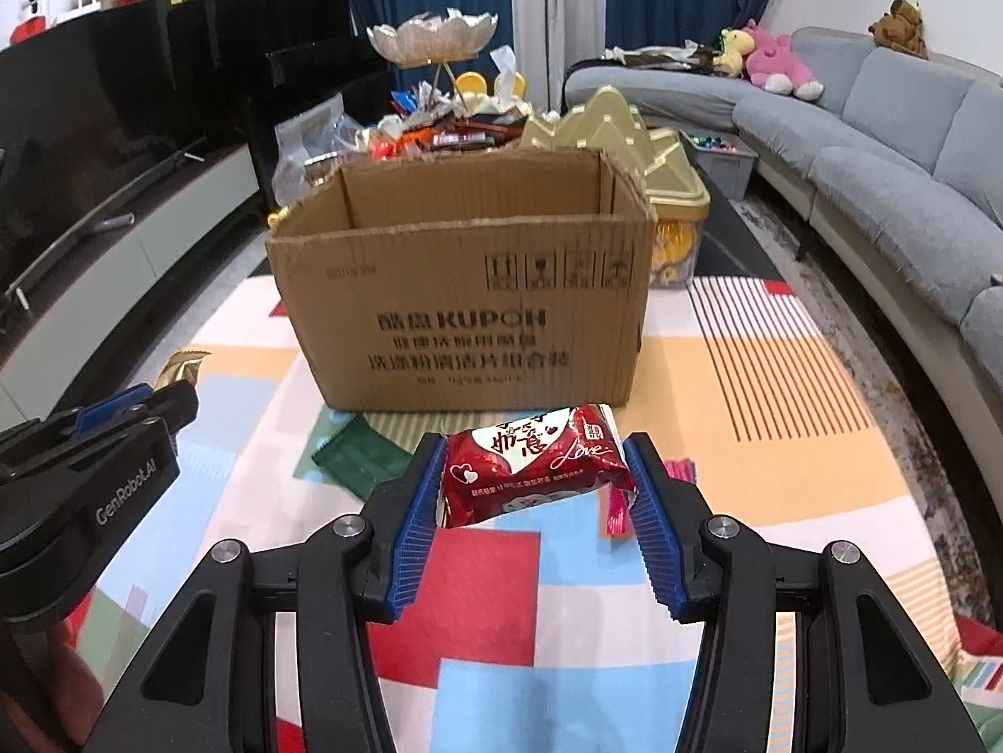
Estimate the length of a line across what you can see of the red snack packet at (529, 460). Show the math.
Actual size ~ 2.2 cm
Edge pixels: (521, 420), (538, 504)
Apparent size = sqrt((538 - 521)**2 + (504 - 420)**2) = 86 px
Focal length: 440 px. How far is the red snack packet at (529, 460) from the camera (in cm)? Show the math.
Depth = focal length * actual size / apparent size = 440 * 2.2 / 86 = 11.3 cm
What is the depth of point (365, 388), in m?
0.30
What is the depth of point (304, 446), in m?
0.29
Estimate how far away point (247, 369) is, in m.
0.36
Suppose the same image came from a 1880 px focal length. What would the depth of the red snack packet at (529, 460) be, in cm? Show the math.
Depth = focal length * actual size / apparent size = 1880 * 2.2 / 86 = 48.1 cm
